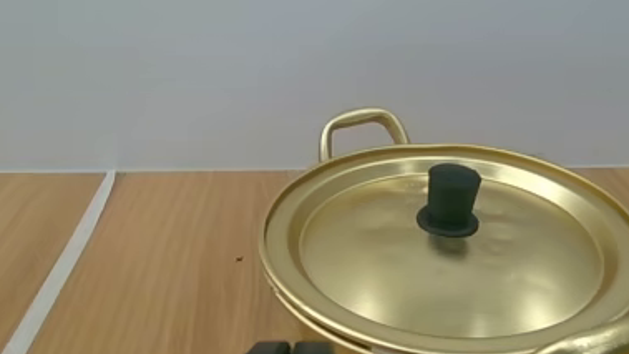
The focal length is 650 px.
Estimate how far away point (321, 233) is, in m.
0.296
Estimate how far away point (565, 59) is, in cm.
46.6
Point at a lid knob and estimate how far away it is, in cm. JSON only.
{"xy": [445, 216], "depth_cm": 28.0}
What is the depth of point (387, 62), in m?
0.460
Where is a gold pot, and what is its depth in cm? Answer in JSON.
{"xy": [472, 276], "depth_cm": 26.0}
